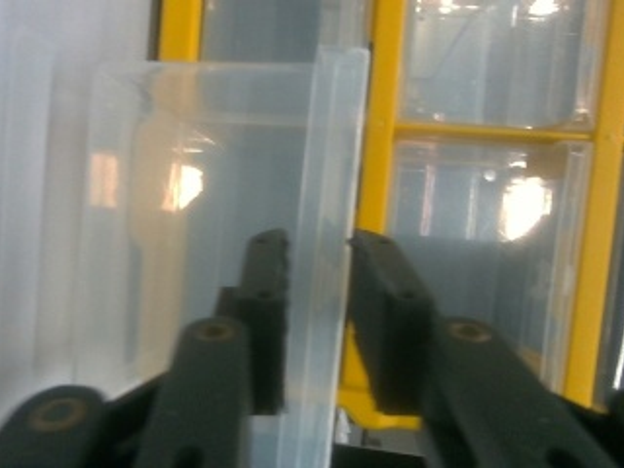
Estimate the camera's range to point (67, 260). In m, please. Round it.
around 0.15 m
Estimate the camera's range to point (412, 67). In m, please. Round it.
around 0.20 m
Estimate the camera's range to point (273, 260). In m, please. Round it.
around 0.09 m
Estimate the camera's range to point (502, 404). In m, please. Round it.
around 0.06 m
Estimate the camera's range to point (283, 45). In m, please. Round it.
around 0.20 m
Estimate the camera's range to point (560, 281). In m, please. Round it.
around 0.19 m
